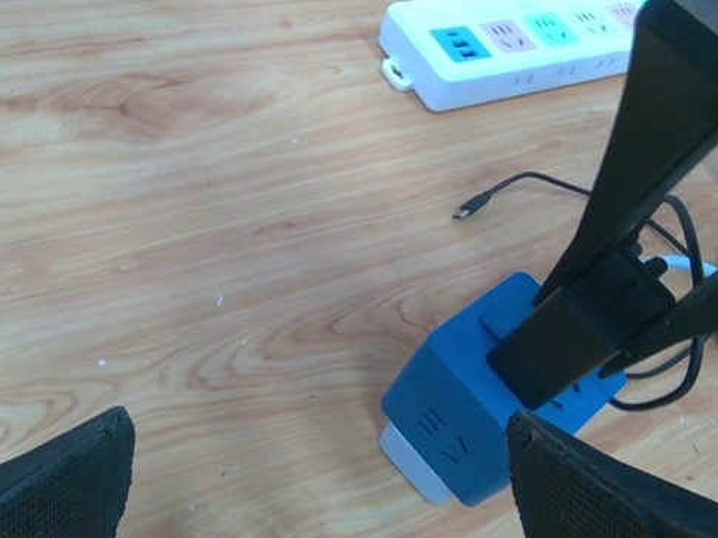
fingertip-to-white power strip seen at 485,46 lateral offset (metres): right by 0.11
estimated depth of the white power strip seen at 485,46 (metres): 0.43
